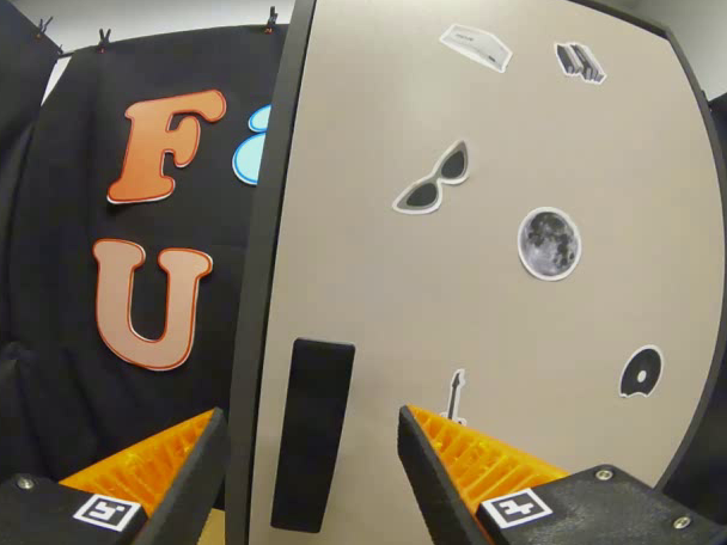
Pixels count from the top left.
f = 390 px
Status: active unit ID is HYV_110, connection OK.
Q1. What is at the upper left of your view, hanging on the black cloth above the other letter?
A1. An orange letter F.

Q2. I want to know how far the spot at (187, 144) is from the camera. Use a full sentence.
A2. From the lens, the spot at (187, 144) is about 715 mm away.

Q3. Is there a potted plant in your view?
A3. No, there isn't.

Q4. Please tell me the depth of the spot at (404, 330) as seen from the camera. Use a full sentence.
A4. The distance from the camera to the spot at (404, 330) is 199 mm.

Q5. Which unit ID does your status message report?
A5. The reported unit ID is HYV_110.

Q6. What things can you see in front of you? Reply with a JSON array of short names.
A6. ["beige door", "black handle", "moon sticker", "sunglasses sticker", "guitar sticker", "letter F", "letter U", "black curtain", "orange gripper fingers"]

